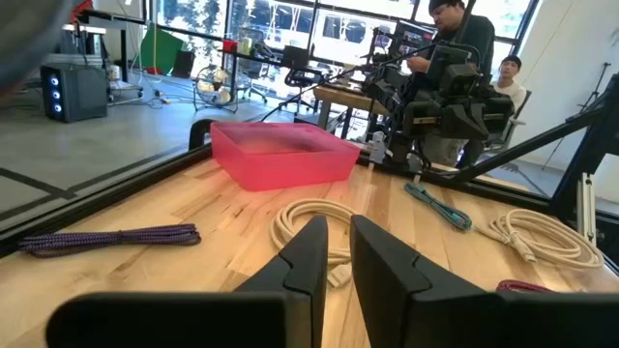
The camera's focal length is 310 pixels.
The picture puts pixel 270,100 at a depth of 4.91 m.
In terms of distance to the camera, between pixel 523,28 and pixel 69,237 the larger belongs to pixel 523,28.
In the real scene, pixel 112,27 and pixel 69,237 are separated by 4.29 m, point to point.
